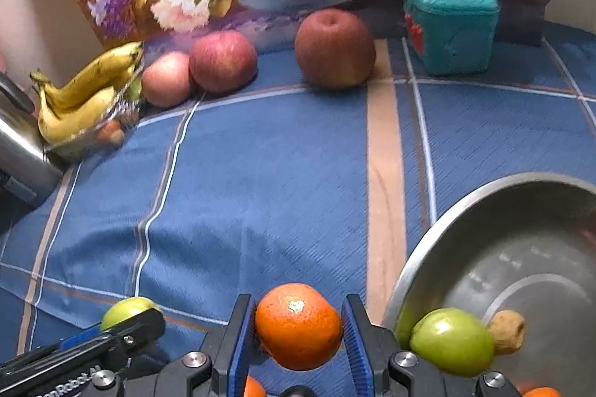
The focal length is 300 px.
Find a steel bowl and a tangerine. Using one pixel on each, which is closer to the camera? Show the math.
Steel bowl: pixel (545, 247), depth ~ 16.0 cm
Tangerine: pixel (298, 328), depth ~ 10.4 cm
Compare the depths: 10.4 < 16.0
Closer to the camera: tangerine
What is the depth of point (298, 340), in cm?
10.3
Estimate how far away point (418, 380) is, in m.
0.07
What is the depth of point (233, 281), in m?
0.22
